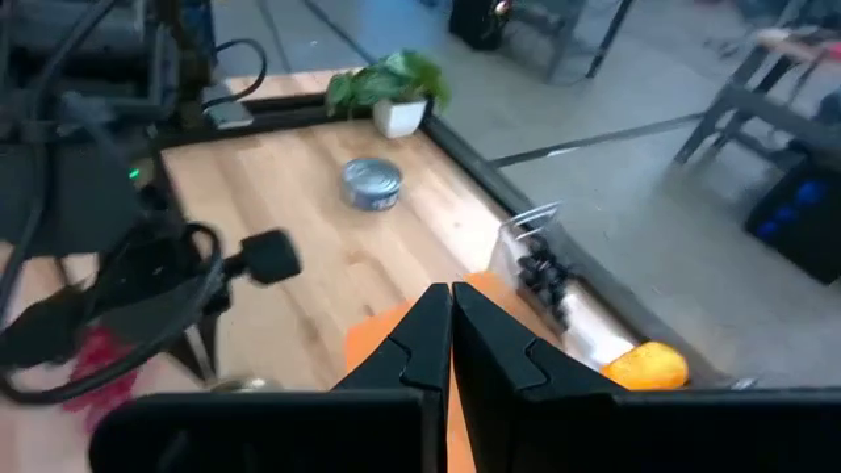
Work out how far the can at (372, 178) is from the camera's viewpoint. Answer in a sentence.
The distance between the lens and the can at (372, 178) is 602 mm.
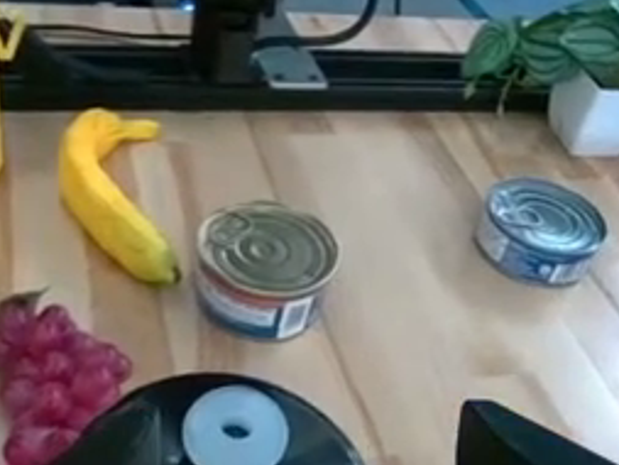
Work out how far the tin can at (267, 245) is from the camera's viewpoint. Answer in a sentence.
The distance between the lens and the tin can at (267, 245) is 478 mm.
